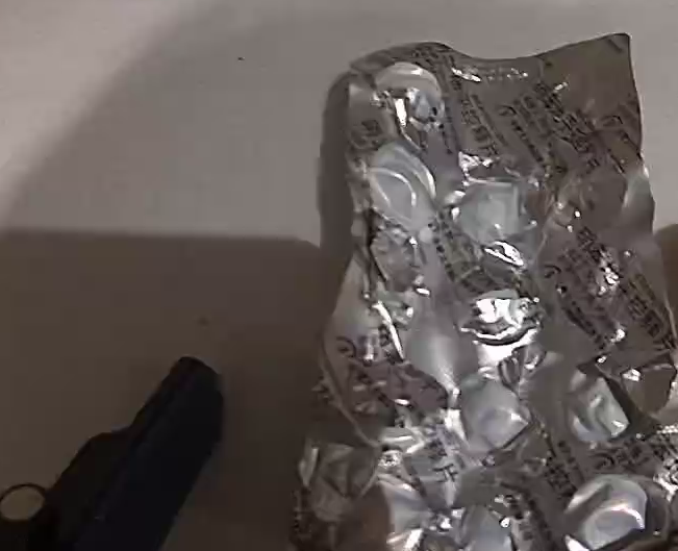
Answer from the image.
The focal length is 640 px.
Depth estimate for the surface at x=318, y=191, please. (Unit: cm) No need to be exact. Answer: 14 centimetres.
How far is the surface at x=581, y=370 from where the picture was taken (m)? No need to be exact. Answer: 0.11 metres.
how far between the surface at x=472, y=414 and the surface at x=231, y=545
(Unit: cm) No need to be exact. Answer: 5 centimetres.
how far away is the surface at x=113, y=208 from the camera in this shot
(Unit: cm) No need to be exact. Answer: 14 centimetres.
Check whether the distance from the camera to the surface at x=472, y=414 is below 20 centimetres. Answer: Yep.
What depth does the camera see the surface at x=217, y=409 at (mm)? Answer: 116 millimetres.
